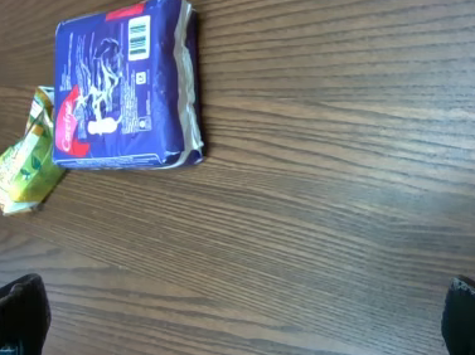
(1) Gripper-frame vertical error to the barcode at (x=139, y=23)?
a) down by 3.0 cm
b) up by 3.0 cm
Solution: b
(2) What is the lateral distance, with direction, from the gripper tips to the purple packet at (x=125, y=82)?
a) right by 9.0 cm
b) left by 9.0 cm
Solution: b
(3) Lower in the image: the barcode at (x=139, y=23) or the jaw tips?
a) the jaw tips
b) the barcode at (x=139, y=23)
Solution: a
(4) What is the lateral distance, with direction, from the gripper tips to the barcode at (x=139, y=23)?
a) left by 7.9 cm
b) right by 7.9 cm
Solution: a
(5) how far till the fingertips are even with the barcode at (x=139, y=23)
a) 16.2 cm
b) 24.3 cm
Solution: b
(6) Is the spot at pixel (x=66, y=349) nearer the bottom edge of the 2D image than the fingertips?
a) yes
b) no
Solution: a
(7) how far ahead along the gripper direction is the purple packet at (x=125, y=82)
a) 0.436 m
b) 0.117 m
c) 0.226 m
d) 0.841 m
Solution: c
